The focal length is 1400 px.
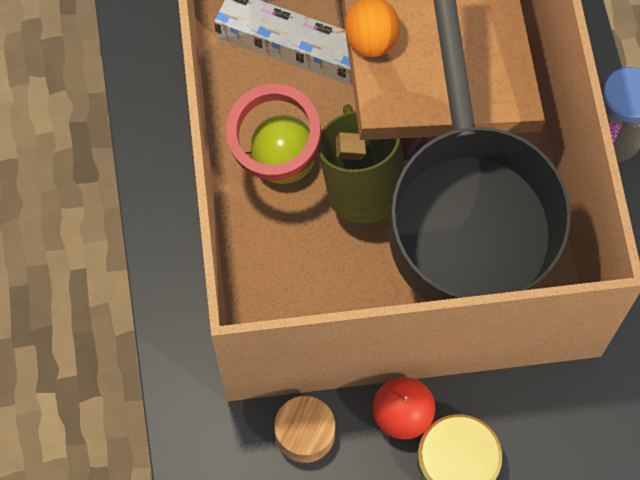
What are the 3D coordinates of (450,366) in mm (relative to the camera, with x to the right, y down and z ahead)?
(136, 132, 1451)

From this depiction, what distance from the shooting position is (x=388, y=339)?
1.340m

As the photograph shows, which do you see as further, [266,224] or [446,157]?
[266,224]

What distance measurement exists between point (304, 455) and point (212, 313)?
22.3 centimetres

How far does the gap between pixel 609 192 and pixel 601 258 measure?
8.9 cm

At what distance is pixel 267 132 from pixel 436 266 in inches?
9.65

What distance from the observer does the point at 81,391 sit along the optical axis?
2.187 meters

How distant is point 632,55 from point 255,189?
1.081m

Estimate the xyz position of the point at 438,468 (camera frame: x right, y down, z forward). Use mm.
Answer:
(119, 230, 1406)

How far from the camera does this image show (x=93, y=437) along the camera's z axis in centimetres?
215.9

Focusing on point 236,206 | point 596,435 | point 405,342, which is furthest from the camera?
point 236,206

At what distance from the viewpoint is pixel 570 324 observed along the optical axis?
4.486 ft

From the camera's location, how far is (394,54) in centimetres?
145.9

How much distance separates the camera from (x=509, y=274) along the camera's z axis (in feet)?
4.615

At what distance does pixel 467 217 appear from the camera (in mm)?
1418

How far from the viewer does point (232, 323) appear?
4.917 feet

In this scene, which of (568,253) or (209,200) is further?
(568,253)
